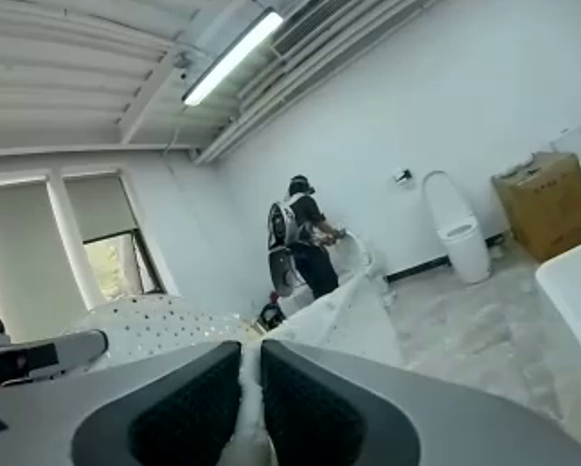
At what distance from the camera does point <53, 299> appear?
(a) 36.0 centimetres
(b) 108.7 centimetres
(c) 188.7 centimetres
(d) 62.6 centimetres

(c)

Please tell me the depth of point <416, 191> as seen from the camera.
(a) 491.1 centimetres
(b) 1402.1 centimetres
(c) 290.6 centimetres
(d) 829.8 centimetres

(c)

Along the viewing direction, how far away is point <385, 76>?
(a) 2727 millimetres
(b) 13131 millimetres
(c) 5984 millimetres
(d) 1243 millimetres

(a)

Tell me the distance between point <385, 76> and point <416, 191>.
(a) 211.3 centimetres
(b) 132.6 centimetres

(b)

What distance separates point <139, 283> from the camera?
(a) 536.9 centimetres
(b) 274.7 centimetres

(b)

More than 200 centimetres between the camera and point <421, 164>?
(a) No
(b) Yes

(b)

